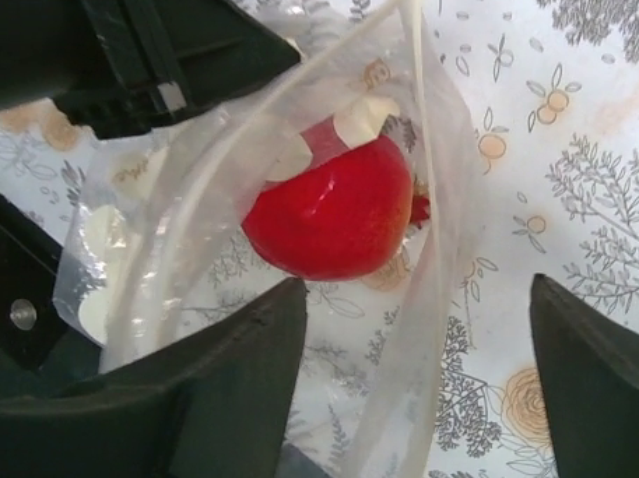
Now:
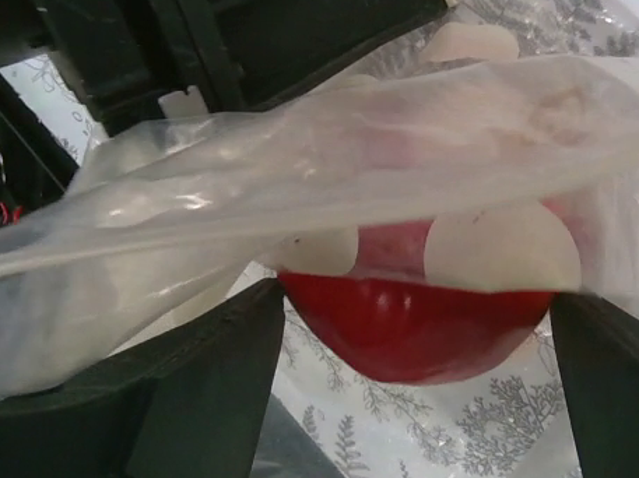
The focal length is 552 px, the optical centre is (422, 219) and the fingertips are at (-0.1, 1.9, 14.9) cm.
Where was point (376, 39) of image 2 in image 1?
[264, 81]
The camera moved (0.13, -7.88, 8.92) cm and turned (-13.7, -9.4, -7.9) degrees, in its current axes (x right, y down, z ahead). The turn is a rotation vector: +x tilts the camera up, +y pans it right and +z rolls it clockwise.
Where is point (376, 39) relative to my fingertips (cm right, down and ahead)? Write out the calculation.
Same point in image 1: (264, 81)
Lens distortion: small
With the camera's turn undone = (264, 81) rotated by (13.7, 9.4, 7.9) degrees = (379, -80)
Shift in y = -80 − 39 = -119 px
Pixels from centre = -80 − 219 = -299 px
Depth = (focal length × move down − pixels from centre × move ahead) / shift = (552 × (-7.88) − (-299) × 8.92) / (-119) = (-4349.76 − (-2667.08)) / (-119) = -1682.68 / (-119) = 14.1 cm
Right of the camera = (x − centre x) × depth / focal length = (376 − 422) × 14.1 / 552 = -1.2 cm
Down from the camera = (y − centre y) × depth / focal length = (39 − 219) × 14.1 / 552 = -4.6 cm
Offset = (right, down, depth) − fingertips = (-1.2, -4.6, 14.1) − (-0.1, 1.9, 14.9) = (-1.1, -6.5, -0.8) cm
Would the fingertips close on that exact spot? no
